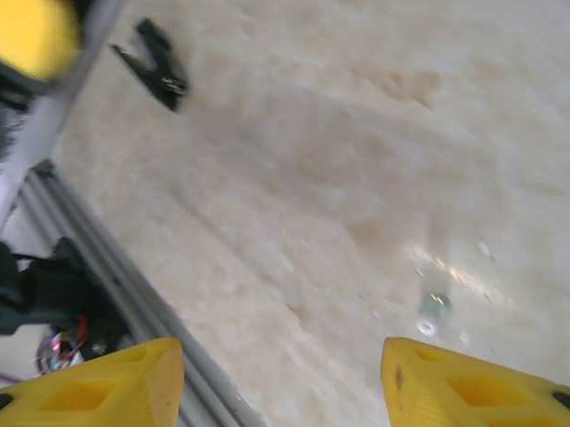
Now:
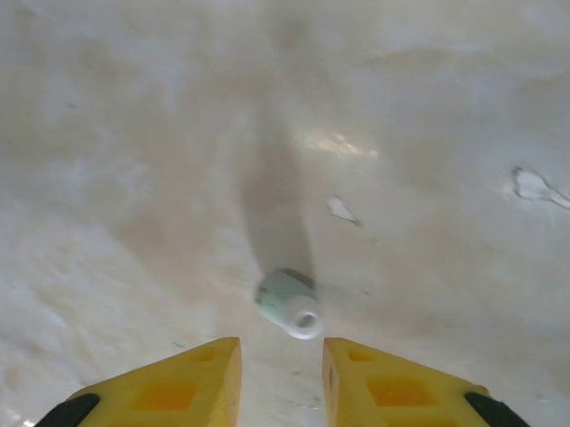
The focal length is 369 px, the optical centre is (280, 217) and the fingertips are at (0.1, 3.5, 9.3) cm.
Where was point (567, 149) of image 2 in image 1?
out of view
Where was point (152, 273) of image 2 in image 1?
[362, 254]
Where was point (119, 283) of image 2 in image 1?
[338, 254]
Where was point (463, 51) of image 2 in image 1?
out of view
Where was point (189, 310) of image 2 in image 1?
[377, 280]
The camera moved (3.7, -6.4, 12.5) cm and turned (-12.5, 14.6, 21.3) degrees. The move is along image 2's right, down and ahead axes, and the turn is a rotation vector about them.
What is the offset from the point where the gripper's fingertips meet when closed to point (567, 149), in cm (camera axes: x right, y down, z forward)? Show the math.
Same point in image 1: out of view, so can't triangulate
Estimated depth ≈ 9.2 cm
Right of the camera = (x - centre x) * depth / focal length = (567 - 280) * 9.2 / 369 = 7.2 cm
Down from the camera = (y - centre y) * depth / focal length = (149 - 217) * 9.2 / 369 = -1.7 cm
From the fingertips = (right, down, depth) - fingertips = (7.2, -1.7, 9.2) - (0.1, 3.5, 9.3) = (7.1, -5.2, -0.1) cm
Is that point where the fingertips would close? no
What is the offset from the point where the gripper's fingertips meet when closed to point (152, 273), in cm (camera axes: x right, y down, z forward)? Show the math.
Same point in image 1: (362, 254)
Lens distortion: small
Corrected for the turn = (362, 254) rotated by (12.5, -14.6, -21.3) degrees = (262, 160)
Parallax in y = 160 - 273 = -113 px
Pixels from centre = 160 - 217 = -57 px
Depth = (focal length * move down - pixels from centre * move ahead) / parallax = (369 * (-6.4) - (-57) * 12.5) / (-113) = (-2361.6 - (-712.5)) / (-113) = -1649.1 / (-113) = 14.6 cm
Right of the camera = (x - centre x) * depth / focal length = (152 - 280) * 14.6 / 369 = -5.1 cm
Down from the camera = (y - centre y) * depth / focal length = (273 - 217) * 14.6 / 369 = 2.2 cm
From the fingertips = (right, down, depth) - fingertips = (-5.1, 2.2, 14.6) - (0.1, 3.5, 9.3) = (-5.2, -1.3, 5.3) cm
Is that point where the fingertips would close? no
